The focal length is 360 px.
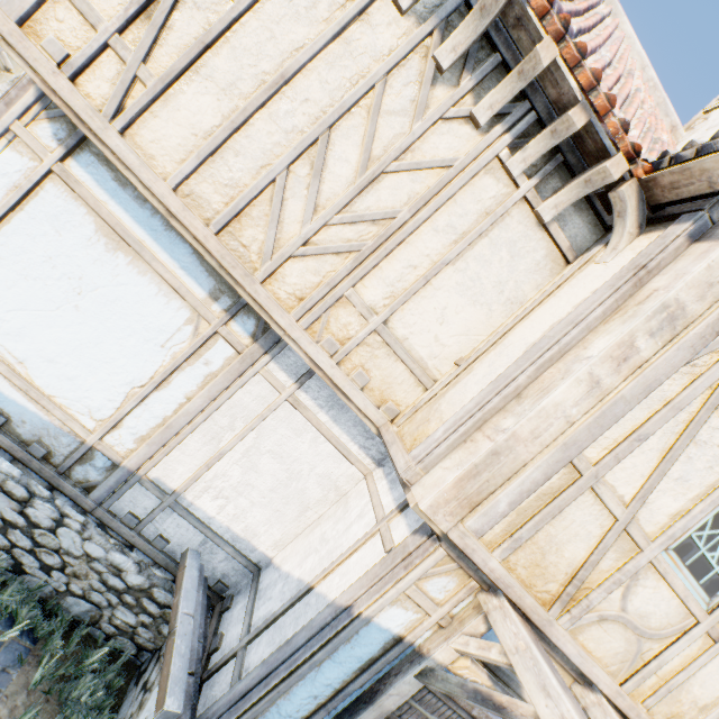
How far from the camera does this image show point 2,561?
3.69 metres

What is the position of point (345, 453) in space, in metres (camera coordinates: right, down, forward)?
(-0.16, 1.08, 4.16)

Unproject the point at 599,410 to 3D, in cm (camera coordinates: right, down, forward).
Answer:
(161, 34, 242)

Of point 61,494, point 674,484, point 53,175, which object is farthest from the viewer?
point 61,494

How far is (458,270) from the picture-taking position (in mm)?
3320

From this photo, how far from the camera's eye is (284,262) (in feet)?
10.2

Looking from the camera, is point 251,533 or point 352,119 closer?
point 352,119

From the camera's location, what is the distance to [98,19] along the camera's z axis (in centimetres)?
259

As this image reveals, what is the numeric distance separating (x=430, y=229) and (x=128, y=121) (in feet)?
8.28

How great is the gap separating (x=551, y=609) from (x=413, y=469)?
1.53 m

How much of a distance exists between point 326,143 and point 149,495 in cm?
402

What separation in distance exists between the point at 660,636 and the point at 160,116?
229 inches

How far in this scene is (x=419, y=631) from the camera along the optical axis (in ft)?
9.38

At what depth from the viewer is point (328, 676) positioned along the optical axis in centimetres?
289

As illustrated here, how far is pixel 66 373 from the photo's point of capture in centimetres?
363

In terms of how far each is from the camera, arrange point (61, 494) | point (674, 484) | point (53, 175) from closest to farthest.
point (674, 484) < point (53, 175) < point (61, 494)

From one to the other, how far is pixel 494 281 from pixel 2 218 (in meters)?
4.56

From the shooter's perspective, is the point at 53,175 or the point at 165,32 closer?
the point at 165,32

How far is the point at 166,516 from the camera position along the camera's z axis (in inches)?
161

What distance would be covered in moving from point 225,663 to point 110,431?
2.56 meters

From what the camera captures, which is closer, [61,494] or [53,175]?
[53,175]

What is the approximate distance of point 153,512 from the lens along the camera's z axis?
4.01 meters

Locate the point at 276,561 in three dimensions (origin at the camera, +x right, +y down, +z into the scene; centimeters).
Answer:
(-97, 238, 424)
